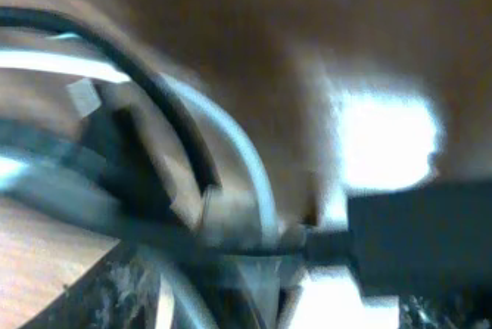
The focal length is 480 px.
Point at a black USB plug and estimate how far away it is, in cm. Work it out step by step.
Pixel: (439, 236)
Opposite edges: (440, 182), (449, 289)
Apparent size = √((449 - 440)² + (289 - 182)²) = 107 px
Real size ≈ 1.5 cm
Depth = focal length · real size / apparent size = 480 · 1.5 / 107 = 6.7 cm
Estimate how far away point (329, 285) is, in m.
0.11
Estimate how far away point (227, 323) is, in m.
0.09
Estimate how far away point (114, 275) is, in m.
0.07
